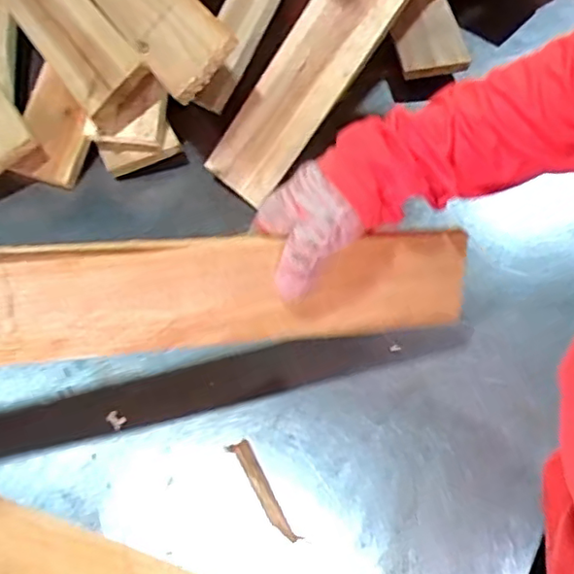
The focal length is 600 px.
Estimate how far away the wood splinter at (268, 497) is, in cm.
47.4
